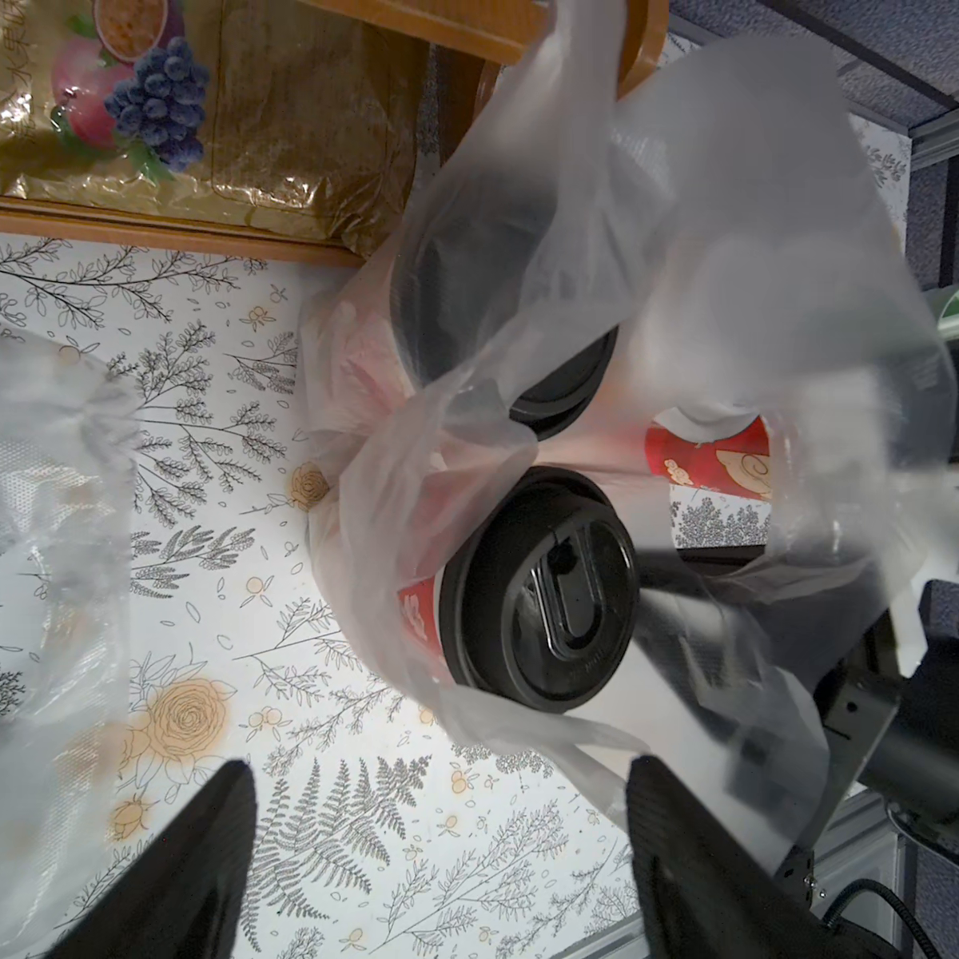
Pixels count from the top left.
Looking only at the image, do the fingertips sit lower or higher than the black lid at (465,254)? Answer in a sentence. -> The fingertips are lower in the image.
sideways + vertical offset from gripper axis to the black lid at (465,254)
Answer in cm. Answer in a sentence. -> The sideways and vertical offset from the gripper's axis to the black lid at (465,254) is 0.9 centimetres to the right and 7.1 centimetres up.
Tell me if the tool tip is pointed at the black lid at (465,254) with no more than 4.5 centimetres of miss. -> No.
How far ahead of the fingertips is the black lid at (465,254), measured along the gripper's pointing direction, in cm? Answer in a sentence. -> In the gripper's forward direction, the gap from the tips to the black lid at (465,254) measures 10.4 centimetres.
